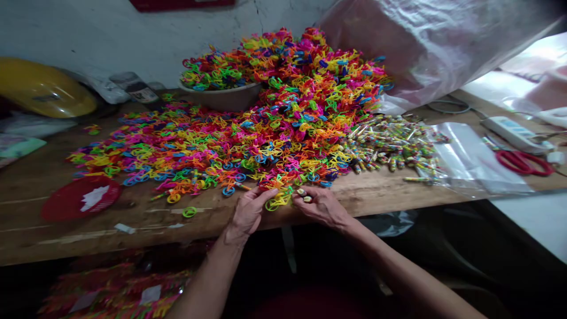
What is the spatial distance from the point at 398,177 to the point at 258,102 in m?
0.58

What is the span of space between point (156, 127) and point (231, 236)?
1.927ft

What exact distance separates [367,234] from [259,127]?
0.41 meters

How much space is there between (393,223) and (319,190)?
546mm

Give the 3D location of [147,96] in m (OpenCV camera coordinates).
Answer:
(-0.556, -0.326, 0.555)

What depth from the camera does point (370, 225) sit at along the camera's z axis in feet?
1.99

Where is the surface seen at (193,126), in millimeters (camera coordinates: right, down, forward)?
(-327, -148, 487)

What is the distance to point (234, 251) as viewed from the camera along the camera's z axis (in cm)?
22.1

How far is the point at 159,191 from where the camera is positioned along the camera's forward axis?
1.268 ft

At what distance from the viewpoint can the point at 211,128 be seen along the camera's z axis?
486 millimetres

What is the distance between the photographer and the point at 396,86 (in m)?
0.43

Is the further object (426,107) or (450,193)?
(426,107)

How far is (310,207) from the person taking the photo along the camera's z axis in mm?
249

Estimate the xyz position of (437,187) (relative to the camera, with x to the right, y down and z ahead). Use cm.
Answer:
(38.2, 9.7, 35.3)

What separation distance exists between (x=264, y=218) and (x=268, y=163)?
6.99 inches

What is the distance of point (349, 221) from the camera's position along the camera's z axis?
235mm

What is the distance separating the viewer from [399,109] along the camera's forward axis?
43.7 centimetres

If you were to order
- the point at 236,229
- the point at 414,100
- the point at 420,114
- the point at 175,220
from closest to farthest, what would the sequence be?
1. the point at 236,229
2. the point at 175,220
3. the point at 414,100
4. the point at 420,114

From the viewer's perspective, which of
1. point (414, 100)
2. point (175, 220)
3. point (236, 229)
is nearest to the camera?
point (236, 229)

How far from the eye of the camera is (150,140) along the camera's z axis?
45.6cm

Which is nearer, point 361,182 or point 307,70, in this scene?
point 361,182

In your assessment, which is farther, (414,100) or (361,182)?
(414,100)

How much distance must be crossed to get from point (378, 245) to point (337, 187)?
172 mm
